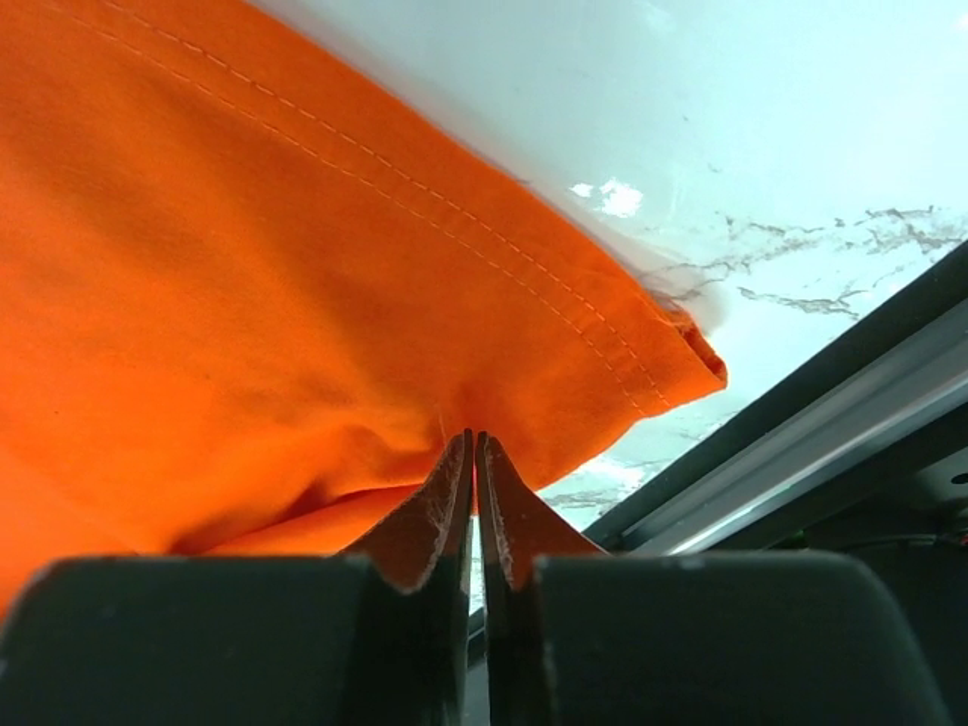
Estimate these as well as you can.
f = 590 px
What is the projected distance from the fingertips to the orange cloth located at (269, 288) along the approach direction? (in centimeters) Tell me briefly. 1.6 centimetres from the fingertips.
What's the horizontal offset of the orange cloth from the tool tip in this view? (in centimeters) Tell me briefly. My estimate is 4.4 centimetres to the left.
